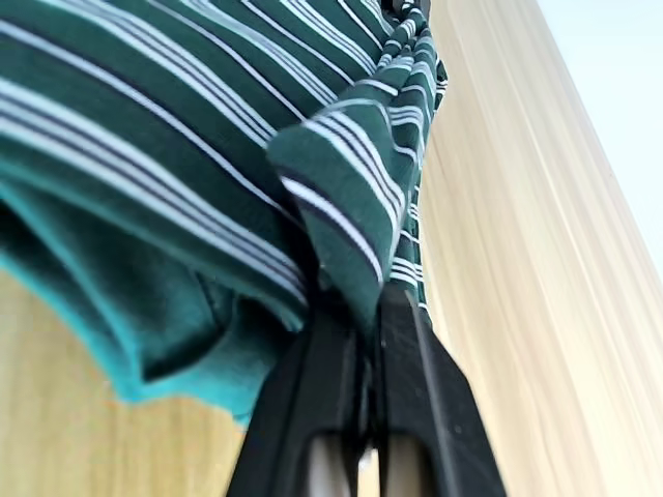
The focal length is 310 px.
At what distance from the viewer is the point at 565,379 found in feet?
0.860

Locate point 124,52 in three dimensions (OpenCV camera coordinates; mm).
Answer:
(-55, -56, 82)

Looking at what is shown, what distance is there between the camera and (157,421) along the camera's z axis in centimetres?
10.4

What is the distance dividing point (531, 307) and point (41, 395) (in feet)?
1.021

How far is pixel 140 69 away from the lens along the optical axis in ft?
0.274

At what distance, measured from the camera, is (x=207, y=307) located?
84 millimetres

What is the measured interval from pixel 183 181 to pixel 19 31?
0.047 meters

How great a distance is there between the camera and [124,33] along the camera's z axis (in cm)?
8.3

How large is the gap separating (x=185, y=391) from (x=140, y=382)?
12 millimetres

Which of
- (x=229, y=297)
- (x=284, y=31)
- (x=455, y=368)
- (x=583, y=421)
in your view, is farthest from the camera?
(x=583, y=421)

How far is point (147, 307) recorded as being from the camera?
8.3 centimetres

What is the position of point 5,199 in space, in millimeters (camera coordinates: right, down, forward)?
(-76, -15, 72)

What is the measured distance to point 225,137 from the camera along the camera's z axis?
3.75 inches

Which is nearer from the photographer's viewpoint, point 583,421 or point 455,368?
point 455,368

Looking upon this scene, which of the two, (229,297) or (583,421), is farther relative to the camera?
(583,421)

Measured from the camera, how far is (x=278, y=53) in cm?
13.2

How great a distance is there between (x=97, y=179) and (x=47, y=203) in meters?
0.013

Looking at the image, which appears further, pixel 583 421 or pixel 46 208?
pixel 583 421

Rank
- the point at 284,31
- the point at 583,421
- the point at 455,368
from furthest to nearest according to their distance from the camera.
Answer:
the point at 583,421 > the point at 284,31 > the point at 455,368

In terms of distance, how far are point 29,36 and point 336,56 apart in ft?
0.419

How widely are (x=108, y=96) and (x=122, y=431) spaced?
9.7 cm

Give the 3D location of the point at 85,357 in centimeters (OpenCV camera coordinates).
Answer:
(-8.0, 2.9, 10.0)

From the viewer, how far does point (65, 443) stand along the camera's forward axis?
0.298ft
